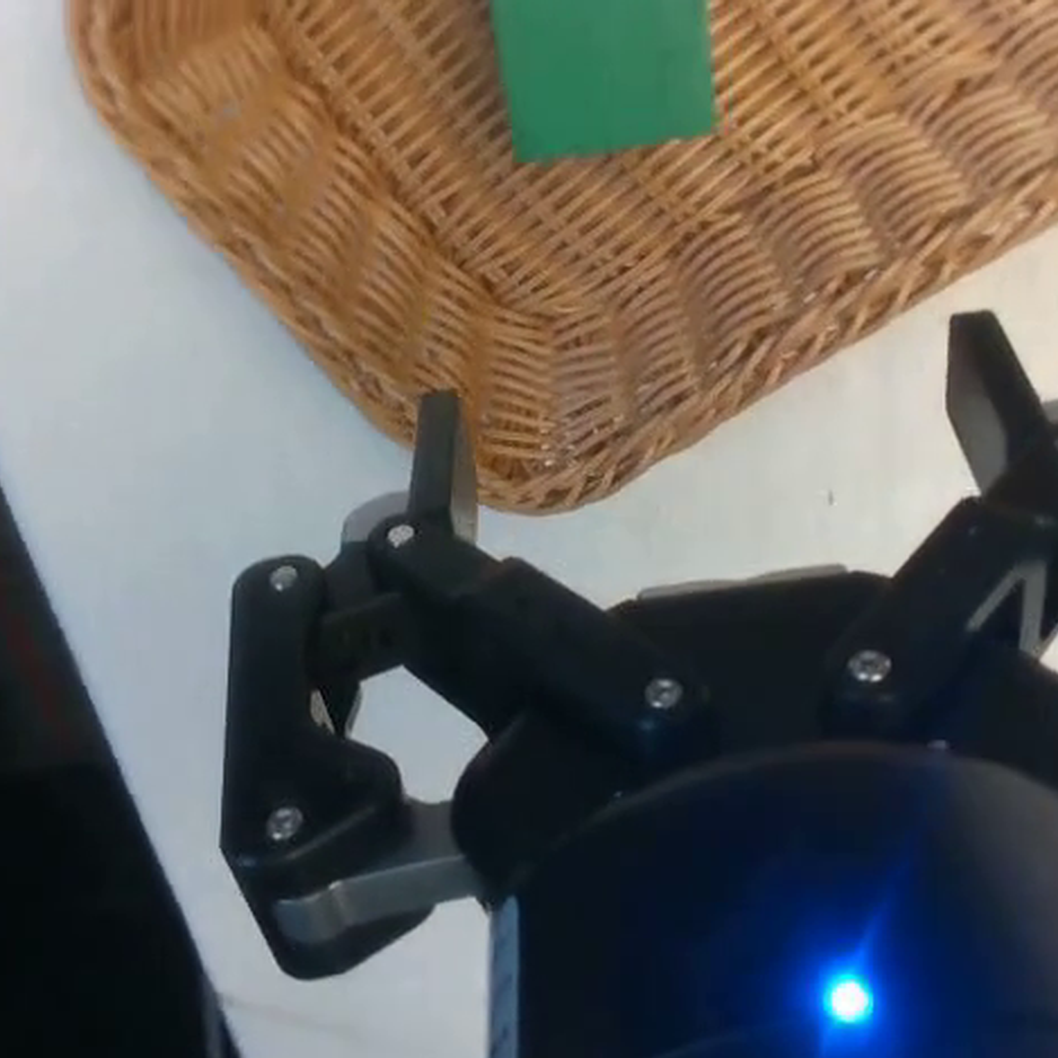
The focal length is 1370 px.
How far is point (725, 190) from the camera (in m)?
0.387
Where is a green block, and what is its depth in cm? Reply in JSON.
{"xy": [605, 77], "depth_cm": 32.1}
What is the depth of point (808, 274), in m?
0.366
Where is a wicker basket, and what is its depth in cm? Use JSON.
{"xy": [610, 303], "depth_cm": 41.0}
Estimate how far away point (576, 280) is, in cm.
40.8
